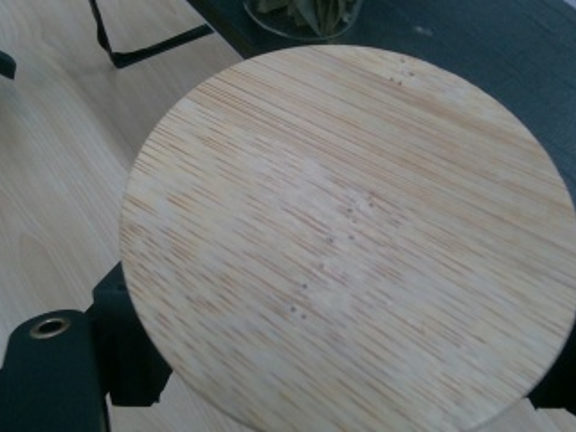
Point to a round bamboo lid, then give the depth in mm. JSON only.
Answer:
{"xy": [351, 240], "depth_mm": 61}

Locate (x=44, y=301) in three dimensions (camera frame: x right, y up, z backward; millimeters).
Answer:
(-212, -74, -343)

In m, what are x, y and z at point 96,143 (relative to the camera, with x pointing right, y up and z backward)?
(-0.204, 0.078, -0.420)

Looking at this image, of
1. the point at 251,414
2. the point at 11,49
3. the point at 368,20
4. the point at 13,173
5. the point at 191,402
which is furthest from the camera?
the point at 11,49

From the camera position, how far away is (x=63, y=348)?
66 millimetres

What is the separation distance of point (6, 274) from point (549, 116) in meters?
0.43

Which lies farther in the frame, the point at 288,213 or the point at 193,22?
the point at 193,22

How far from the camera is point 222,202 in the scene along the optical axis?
2.54 inches

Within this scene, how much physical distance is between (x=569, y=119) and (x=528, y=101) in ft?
0.08

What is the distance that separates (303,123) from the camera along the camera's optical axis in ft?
0.23

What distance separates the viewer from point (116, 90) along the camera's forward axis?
453 millimetres

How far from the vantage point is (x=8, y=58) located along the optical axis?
0.39m

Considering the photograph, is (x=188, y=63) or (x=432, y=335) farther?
(x=188, y=63)

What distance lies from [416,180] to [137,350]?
61mm

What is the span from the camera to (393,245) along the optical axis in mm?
61

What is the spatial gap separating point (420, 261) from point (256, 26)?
187 mm

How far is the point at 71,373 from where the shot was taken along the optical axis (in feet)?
0.20

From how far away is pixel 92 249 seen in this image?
14.48 inches
